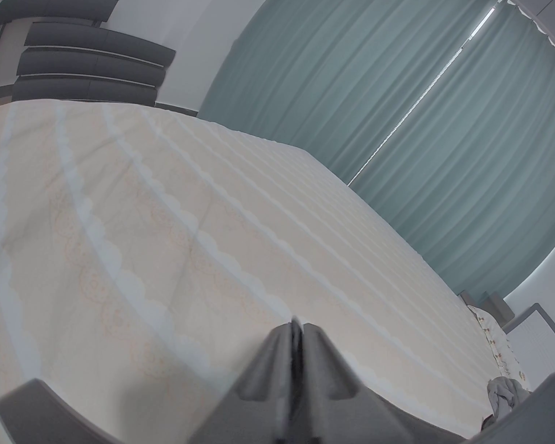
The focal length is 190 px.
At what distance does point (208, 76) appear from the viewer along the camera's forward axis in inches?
67.98

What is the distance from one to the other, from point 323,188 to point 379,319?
0.46 meters

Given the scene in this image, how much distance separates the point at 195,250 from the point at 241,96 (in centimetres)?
191.5

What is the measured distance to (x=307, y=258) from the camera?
23.8cm

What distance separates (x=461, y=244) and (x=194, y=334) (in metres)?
1.67

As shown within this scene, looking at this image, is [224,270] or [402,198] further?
[402,198]

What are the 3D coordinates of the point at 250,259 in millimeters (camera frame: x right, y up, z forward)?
(-26, -36, 183)

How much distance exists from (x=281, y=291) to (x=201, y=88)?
243.1 centimetres

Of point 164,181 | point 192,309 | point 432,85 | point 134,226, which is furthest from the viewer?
point 432,85

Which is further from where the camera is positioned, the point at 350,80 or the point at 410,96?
the point at 350,80

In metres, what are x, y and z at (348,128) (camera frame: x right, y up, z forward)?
(0.489, 0.679, 1.218)

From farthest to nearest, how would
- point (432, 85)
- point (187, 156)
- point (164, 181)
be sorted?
point (432, 85), point (187, 156), point (164, 181)

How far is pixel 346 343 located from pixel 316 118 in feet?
4.85

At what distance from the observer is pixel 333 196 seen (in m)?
0.61

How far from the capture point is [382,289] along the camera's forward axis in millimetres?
294

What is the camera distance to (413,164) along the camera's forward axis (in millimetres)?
1067

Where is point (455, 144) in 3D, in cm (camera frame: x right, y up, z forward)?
(117.5, 54.9, 88.7)

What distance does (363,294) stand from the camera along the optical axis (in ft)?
0.80

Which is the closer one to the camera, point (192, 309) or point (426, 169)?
point (192, 309)

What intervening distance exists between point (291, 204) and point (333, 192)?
1.206 feet

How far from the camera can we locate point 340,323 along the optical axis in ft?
0.58

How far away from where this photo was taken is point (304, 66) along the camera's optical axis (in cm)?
124.6

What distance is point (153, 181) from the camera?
0.19m
